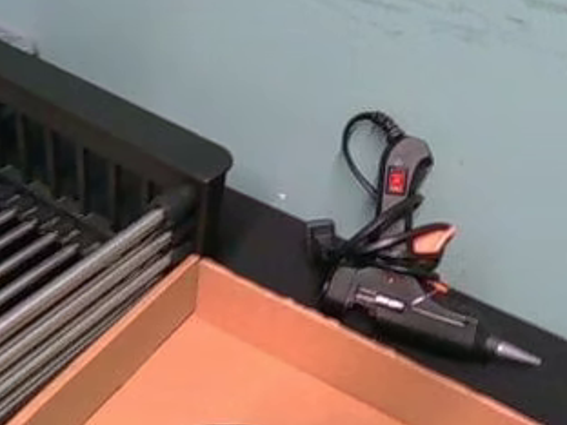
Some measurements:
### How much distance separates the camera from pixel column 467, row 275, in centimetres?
43.0 centimeters

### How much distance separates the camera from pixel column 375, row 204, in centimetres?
44.0 centimeters

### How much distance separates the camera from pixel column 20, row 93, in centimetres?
39.3 centimeters

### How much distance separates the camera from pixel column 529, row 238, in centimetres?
39.9 centimeters

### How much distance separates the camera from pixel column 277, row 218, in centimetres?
47.6 centimeters

